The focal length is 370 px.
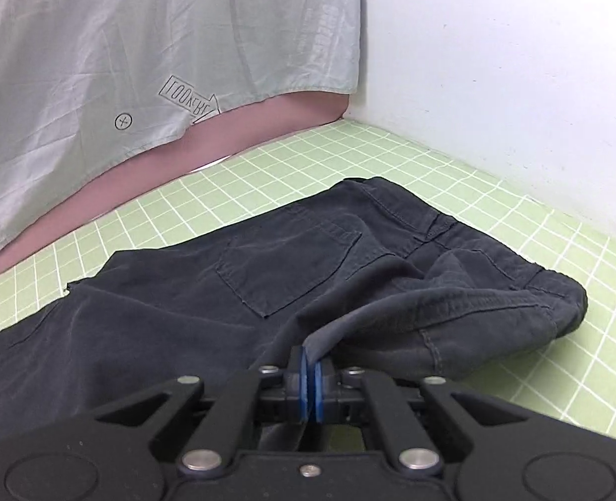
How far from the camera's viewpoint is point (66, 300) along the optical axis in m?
0.33

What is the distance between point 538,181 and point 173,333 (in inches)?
19.61

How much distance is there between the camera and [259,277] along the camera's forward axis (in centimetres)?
35.5

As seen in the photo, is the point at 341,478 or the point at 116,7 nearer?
the point at 341,478

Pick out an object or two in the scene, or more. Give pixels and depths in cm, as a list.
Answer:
- green grid mat (530,240): 39.9 cm

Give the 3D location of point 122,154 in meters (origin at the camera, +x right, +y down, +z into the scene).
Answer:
(-0.291, -0.151, 0.519)

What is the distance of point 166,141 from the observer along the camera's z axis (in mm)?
545

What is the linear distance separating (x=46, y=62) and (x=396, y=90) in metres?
0.56

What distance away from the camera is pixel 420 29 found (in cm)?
48.8

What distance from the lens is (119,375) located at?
0.823ft

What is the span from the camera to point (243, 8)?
1.681ft

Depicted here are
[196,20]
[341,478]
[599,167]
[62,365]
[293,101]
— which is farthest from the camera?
[293,101]

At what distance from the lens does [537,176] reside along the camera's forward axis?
1.472ft

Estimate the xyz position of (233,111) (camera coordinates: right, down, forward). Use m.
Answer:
(-0.131, -0.245, 0.615)

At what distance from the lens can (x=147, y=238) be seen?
0.46 m

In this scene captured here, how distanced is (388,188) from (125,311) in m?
0.32

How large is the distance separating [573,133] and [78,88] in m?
0.67

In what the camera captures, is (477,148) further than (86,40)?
Yes
